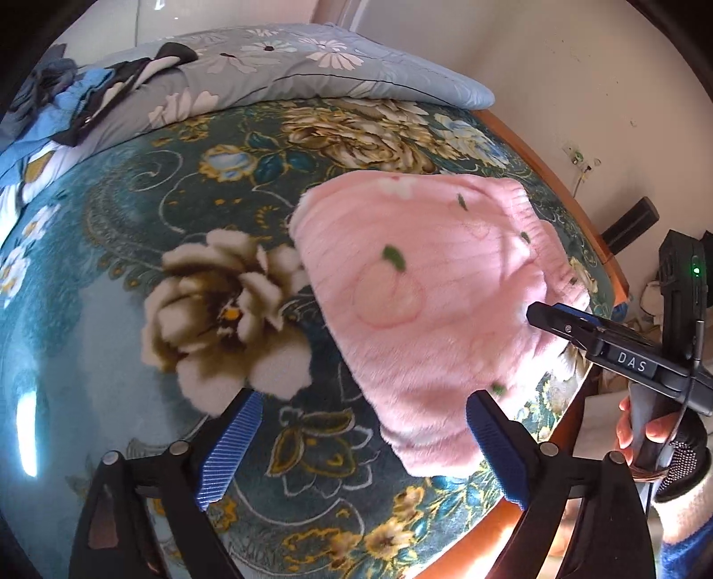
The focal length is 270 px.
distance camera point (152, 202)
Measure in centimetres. 22.1 centimetres
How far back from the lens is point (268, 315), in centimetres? 21.6 centimetres
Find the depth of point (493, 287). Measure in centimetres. 18.4 centimetres
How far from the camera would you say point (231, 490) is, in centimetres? 15.6 centimetres
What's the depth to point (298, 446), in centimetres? 18.4 centimetres
